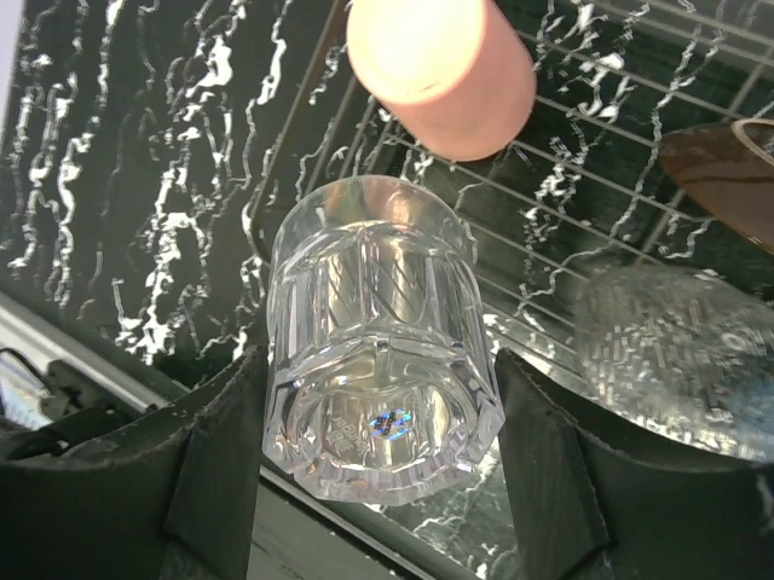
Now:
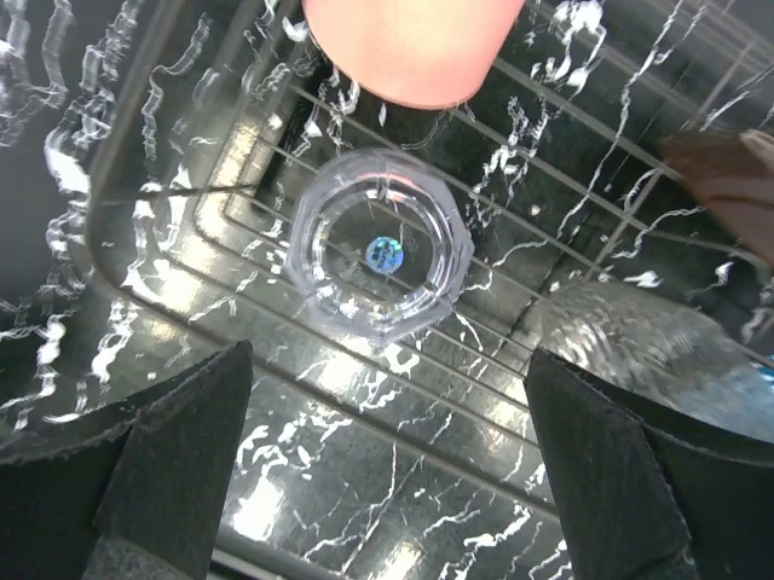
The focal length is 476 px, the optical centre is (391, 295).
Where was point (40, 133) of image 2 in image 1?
[237, 207]
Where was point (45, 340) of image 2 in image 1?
[237, 344]
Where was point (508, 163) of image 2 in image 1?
[557, 187]
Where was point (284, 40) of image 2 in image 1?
[381, 123]
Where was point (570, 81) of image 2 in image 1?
[602, 115]
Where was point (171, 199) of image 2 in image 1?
hidden
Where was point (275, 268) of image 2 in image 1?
hidden
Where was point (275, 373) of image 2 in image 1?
hidden
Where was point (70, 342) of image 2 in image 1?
[251, 346]
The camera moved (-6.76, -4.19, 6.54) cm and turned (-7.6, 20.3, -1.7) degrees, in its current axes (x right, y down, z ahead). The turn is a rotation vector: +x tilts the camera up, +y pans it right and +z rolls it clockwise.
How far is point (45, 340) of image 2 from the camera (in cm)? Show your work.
Match in image 1: (237, 344)
Lens distortion: small
Corrected for the turn = (237, 344) rotated by (7.6, -20.3, 1.7) degrees = (17, 275)
Shift in y = 275 - 340 = -65 px
Pixels from centre = 275 - 295 = -20 px
Depth = (focal length * move down - pixels from centre * move ahead) / shift = (476 * (-4.19) - (-20) * 6.54) / (-65) = (-1994.44 - (-130.8)) / (-65) = -1863.64 / (-65) = 28.7 cm
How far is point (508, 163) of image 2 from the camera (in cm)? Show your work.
Match in image 1: (557, 187)
Lens distortion: small
Corrected for the turn = (557, 187) rotated by (7.6, -20.3, 1.7) degrees = (389, 129)
Shift in x = 389 - 508 = -119 px
Pixels from centre = 389 - 391 = -2 px
Depth = (focal length * move right - pixels from centre * move ahead) / shift = (476 * (-6.76) - (-2) * 6.54) / (-119) = (-3217.76 - (-13.08)) / (-119) = -3204.68 / (-119) = 26.9 cm
